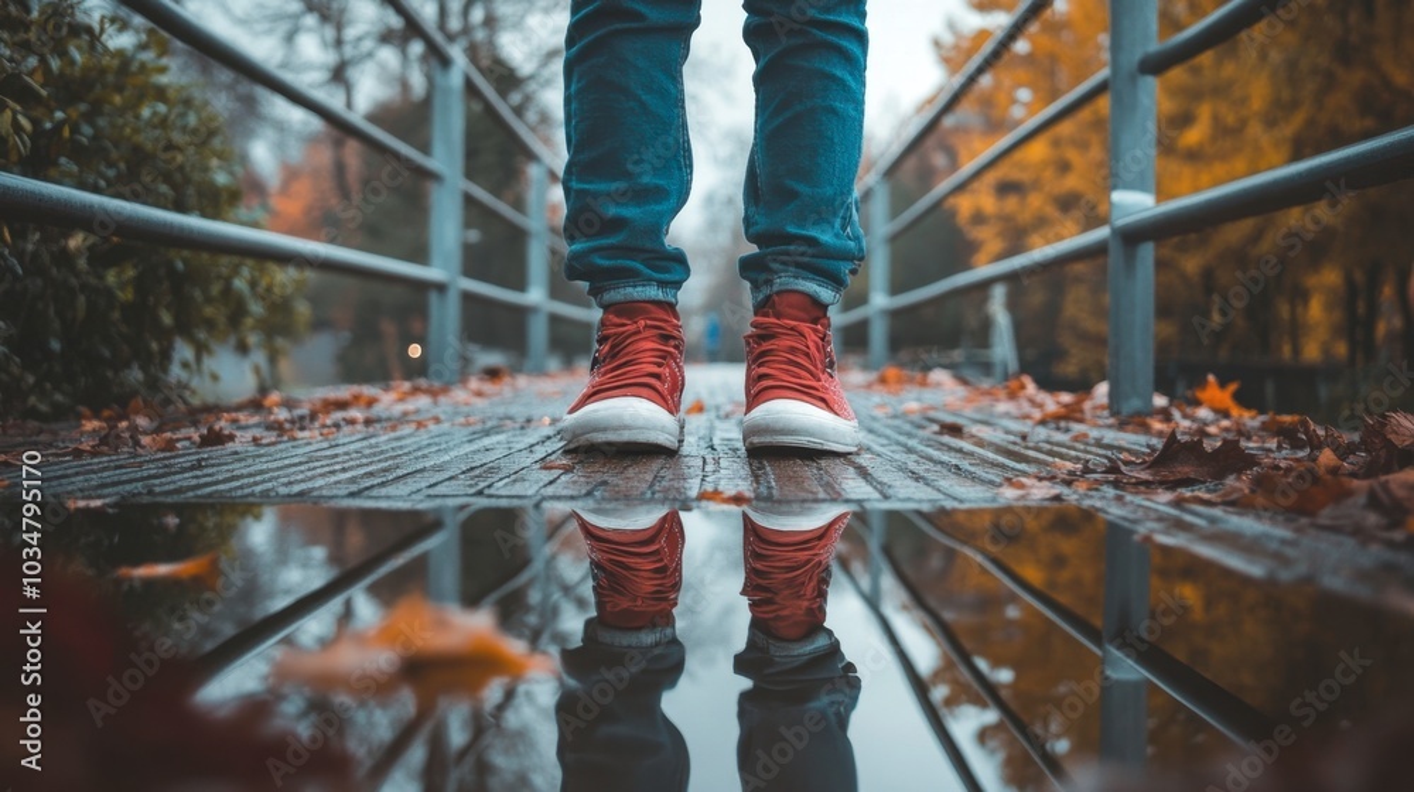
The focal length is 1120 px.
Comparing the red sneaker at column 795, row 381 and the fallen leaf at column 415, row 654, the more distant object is the red sneaker.
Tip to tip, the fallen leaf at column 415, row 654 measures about 11.7 centimeters.
